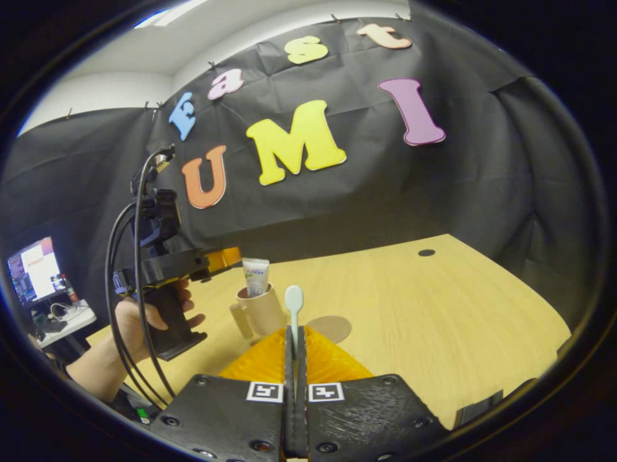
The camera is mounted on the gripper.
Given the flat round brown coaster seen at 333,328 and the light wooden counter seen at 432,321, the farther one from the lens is the flat round brown coaster.
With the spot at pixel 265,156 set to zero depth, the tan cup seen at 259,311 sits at -443 mm.
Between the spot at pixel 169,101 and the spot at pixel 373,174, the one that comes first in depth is the spot at pixel 373,174.
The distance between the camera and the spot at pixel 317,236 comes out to 764 mm.
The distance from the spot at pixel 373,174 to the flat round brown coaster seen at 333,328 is 536 mm.
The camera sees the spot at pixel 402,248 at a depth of 637 mm.
